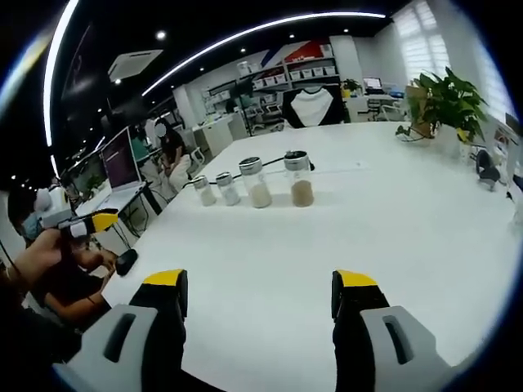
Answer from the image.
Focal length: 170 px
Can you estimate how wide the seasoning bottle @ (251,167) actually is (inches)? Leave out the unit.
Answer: 1.9
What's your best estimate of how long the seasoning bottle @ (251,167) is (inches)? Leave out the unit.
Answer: 5.1
